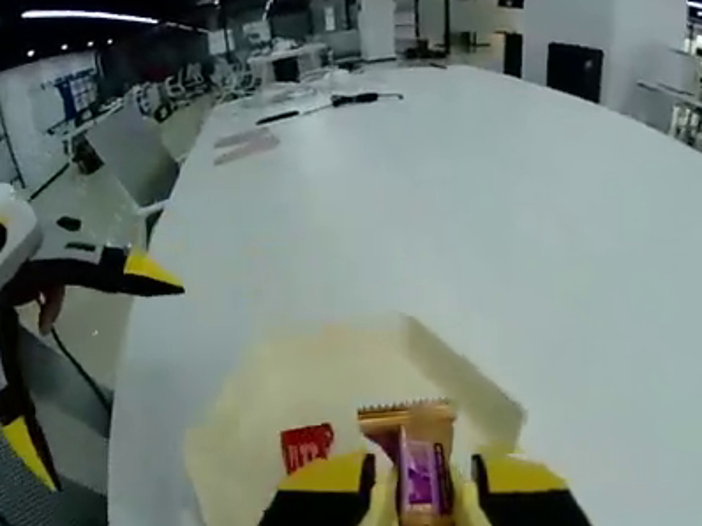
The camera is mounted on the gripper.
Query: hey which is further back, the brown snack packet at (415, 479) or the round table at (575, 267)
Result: round table
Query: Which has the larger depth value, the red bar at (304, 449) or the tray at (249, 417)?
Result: tray
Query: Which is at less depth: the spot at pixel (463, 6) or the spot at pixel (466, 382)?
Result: spot at pixel (466, 382)
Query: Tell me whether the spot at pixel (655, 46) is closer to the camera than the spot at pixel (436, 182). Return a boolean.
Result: false
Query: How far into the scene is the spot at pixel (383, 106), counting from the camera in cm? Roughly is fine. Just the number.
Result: 93
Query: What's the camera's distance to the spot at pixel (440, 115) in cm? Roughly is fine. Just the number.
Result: 82
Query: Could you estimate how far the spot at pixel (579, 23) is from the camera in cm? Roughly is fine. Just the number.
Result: 196
